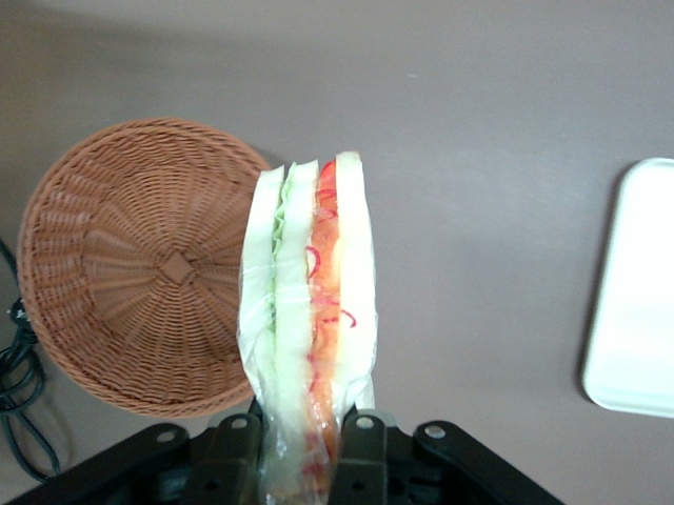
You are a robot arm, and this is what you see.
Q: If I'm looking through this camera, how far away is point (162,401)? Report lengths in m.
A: 0.414
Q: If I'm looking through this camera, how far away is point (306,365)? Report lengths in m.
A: 0.128
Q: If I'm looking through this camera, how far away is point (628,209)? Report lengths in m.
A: 0.417
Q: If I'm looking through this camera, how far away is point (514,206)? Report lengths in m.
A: 0.426
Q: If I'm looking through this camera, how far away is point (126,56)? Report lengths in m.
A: 0.425
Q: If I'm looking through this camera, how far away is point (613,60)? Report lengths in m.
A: 0.405
